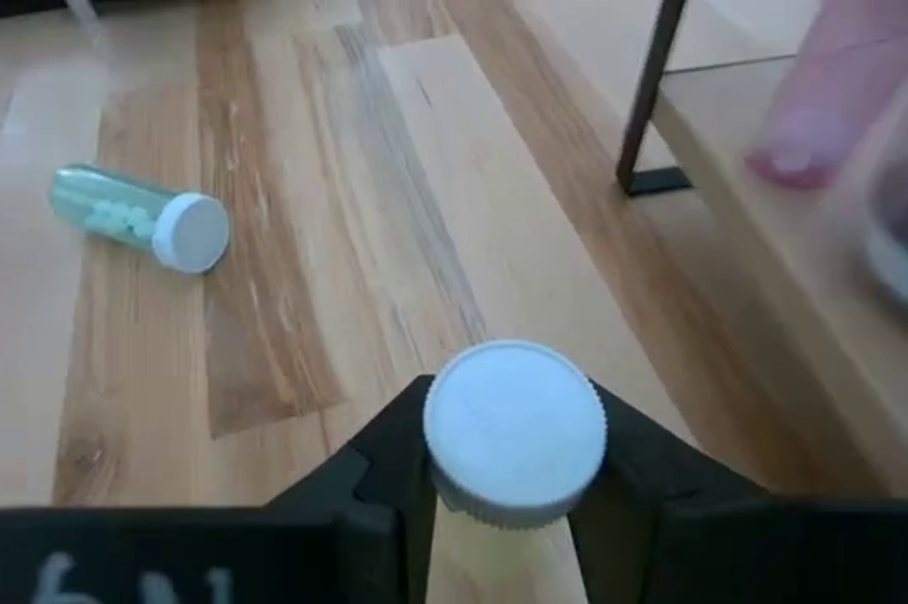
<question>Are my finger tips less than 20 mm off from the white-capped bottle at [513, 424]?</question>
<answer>no</answer>
